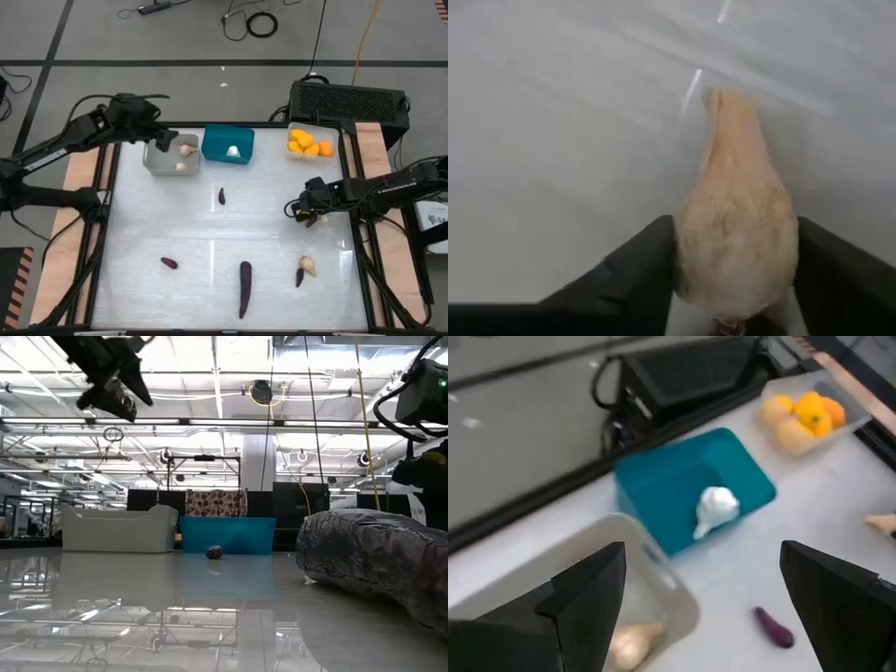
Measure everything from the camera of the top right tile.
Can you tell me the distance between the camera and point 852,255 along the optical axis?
7.7 cm

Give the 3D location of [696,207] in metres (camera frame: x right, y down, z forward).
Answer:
(0.006, 0.010, 0.091)

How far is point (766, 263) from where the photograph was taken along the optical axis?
0.08 m

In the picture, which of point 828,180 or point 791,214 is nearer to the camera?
point 791,214

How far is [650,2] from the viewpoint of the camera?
127mm

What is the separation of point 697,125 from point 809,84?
4.0 centimetres

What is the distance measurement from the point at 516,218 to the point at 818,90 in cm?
11.8

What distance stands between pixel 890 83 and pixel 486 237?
0.505ft

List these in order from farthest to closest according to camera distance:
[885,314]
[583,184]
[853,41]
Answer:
[583,184]
[853,41]
[885,314]

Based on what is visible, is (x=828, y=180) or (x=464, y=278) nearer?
(x=828, y=180)

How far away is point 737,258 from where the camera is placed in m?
0.08

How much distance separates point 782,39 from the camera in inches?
4.71

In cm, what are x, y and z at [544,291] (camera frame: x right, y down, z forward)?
(-4.7, 4.6, 14.1)

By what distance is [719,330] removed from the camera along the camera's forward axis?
5.00 inches

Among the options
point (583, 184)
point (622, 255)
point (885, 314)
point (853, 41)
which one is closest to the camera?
point (885, 314)

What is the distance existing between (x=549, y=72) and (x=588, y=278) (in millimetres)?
92

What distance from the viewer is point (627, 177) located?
132 millimetres

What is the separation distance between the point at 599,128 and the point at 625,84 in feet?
0.06

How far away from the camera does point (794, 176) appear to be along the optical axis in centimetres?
12.1

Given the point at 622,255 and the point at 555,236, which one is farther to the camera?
the point at 555,236

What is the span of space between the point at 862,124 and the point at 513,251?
133 mm

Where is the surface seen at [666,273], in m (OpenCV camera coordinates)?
(-0.001, 0.025, 0.087)

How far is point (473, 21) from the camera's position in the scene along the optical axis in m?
0.14
